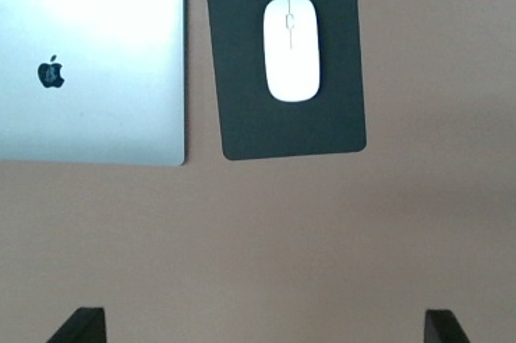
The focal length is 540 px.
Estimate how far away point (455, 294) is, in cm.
64.1
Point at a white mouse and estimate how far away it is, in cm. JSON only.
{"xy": [289, 16], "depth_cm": 58.4}
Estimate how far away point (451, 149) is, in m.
0.613
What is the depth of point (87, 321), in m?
0.140
